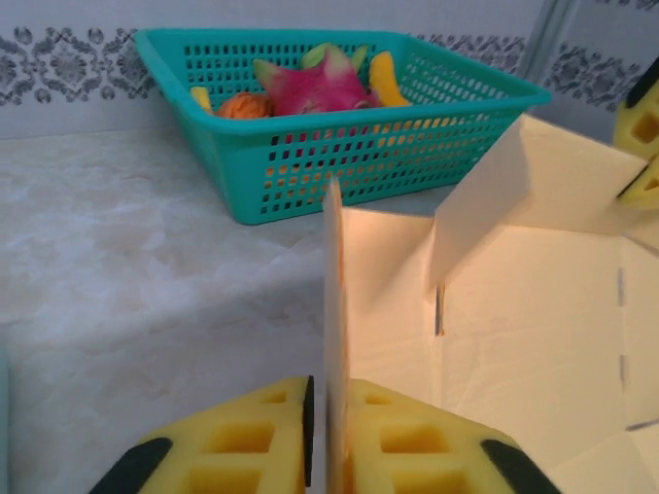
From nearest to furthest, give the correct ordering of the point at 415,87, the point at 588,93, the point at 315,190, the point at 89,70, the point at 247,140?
the point at 247,140
the point at 315,190
the point at 89,70
the point at 415,87
the point at 588,93

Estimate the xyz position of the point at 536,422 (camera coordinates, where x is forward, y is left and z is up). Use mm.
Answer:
(155, -83, -66)

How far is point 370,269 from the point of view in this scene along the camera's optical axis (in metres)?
0.111

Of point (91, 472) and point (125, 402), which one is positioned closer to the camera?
point (91, 472)

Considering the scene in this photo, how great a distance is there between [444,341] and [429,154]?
28.0 cm

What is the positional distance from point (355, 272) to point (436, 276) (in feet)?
0.101

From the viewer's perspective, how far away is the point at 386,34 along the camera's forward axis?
0.535 meters

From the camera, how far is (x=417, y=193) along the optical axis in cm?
41.9

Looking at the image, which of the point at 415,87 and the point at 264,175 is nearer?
the point at 264,175

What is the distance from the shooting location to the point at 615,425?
0.613 feet

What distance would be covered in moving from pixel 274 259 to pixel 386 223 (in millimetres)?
206

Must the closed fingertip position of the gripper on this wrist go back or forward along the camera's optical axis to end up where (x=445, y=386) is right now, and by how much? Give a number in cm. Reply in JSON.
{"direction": "forward", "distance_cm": 3.4}

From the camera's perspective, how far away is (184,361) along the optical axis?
0.234 metres

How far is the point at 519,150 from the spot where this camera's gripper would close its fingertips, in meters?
0.086

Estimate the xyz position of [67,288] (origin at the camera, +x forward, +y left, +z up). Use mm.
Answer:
(267, 170, -25)

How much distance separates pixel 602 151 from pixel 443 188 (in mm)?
294

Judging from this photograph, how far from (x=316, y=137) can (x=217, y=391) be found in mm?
183

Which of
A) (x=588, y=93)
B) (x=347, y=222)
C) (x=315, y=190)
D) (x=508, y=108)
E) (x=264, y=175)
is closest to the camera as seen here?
(x=347, y=222)

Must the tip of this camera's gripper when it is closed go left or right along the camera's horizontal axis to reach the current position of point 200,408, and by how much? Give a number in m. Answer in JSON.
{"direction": "left", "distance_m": 0.066}

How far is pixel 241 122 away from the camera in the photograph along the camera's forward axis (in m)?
0.251

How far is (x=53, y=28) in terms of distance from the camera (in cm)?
37.9

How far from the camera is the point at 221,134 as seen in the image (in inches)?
10.28

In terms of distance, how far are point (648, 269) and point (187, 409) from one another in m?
0.255

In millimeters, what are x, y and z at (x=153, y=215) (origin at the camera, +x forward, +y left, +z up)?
(340, 142, 29)

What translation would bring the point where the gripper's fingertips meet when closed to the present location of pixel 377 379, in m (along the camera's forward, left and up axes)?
(0.017, -0.014, -0.001)

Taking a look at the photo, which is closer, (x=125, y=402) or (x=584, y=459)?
(x=584, y=459)

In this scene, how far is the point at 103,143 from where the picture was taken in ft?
1.403
